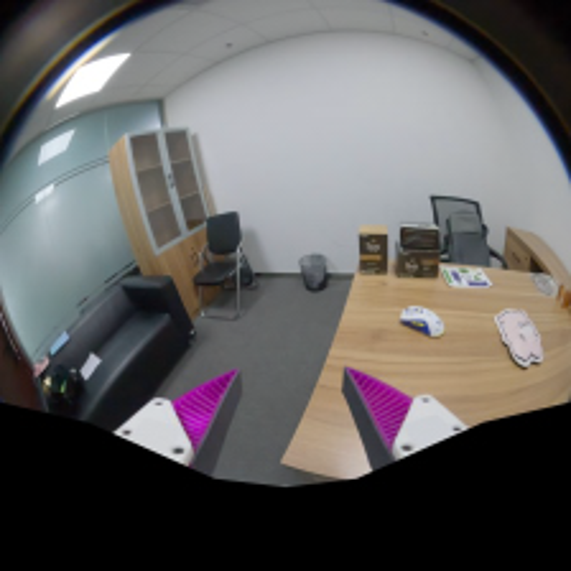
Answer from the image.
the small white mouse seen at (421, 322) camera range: 44.7 centimetres
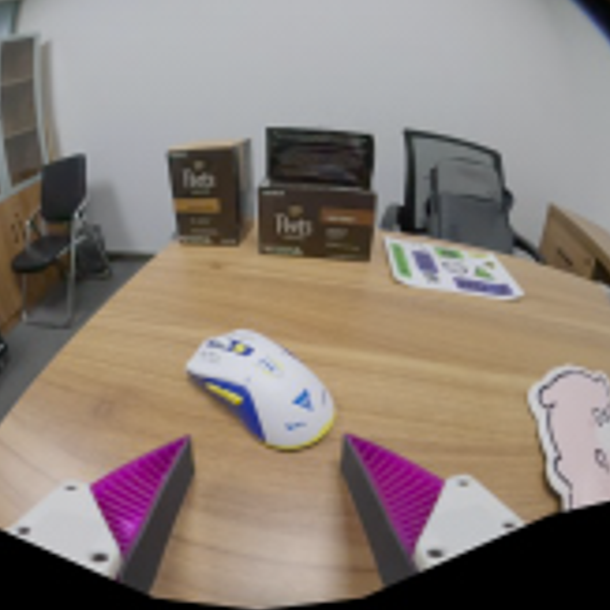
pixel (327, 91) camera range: 130.9 centimetres
